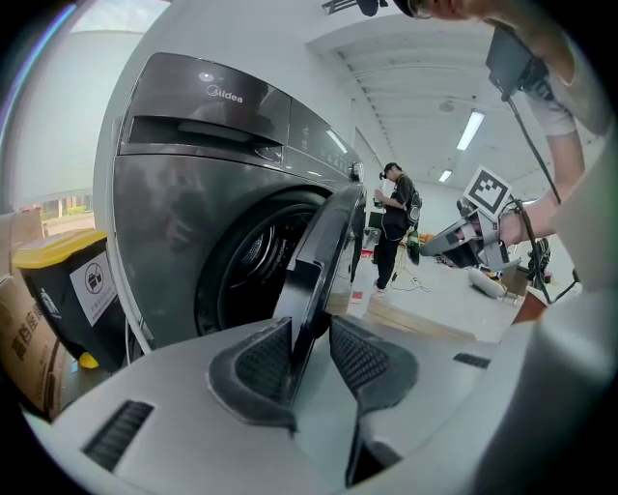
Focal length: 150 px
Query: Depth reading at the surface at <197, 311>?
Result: approximately 0.163 m
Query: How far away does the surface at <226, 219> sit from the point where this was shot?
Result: approximately 0.164 m
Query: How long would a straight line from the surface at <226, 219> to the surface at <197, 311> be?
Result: approximately 0.134 m
